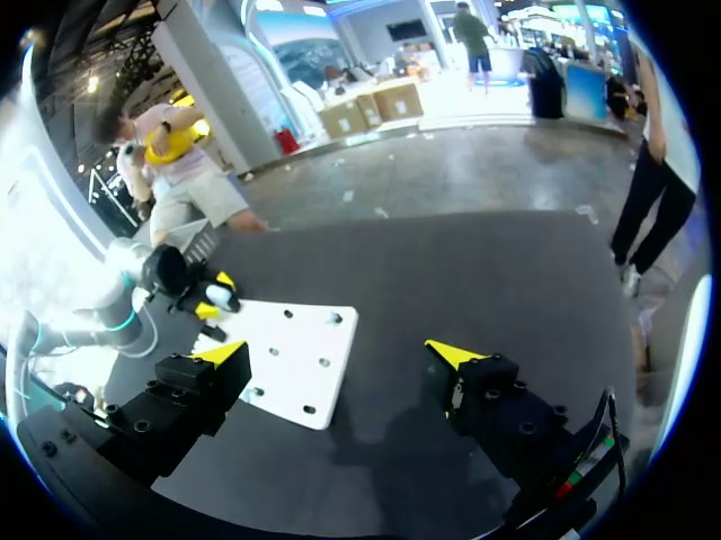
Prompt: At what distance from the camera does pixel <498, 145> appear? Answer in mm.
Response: approximately 1668 mm

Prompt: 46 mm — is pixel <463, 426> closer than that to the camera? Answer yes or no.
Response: no

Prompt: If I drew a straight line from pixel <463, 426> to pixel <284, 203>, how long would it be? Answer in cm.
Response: approximately 250 cm

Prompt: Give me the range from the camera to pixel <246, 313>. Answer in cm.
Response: approximately 38 cm

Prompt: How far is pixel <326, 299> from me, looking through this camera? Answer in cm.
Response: approximately 34 cm

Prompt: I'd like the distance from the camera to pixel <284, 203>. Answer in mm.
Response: approximately 2373 mm

